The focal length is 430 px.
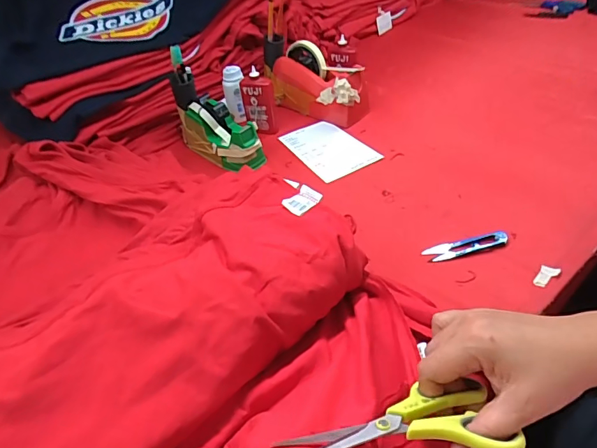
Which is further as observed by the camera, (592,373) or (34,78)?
(34,78)

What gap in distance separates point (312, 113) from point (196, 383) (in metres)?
0.57

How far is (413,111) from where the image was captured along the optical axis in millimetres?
824

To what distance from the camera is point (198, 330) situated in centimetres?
39.4

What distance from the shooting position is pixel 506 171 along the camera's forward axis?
26.39 inches

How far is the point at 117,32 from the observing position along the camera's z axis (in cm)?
79.0

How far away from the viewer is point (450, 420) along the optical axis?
1.048 feet

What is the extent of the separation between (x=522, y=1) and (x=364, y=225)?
3.298 ft

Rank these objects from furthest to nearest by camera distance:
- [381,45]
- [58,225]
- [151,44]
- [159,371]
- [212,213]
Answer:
[381,45]
[151,44]
[58,225]
[212,213]
[159,371]

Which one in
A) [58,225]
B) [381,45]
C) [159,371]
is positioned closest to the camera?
[159,371]

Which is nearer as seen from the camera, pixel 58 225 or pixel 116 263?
pixel 116 263

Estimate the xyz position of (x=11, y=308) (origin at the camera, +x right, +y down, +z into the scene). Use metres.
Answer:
(-0.334, 0.098, 0.503)

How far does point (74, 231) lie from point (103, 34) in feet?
1.31

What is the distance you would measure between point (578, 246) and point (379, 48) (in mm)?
683

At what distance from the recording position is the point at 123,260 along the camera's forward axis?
0.51 meters

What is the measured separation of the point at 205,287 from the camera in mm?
415

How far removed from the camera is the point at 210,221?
1.589 ft

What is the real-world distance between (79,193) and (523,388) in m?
0.60

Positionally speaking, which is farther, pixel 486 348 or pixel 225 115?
pixel 225 115

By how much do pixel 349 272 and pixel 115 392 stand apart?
0.24 metres

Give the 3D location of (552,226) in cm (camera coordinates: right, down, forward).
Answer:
(33.2, 0.3, 56.4)

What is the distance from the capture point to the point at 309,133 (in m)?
0.79

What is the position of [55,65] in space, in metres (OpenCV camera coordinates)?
(-0.400, -0.261, 0.713)
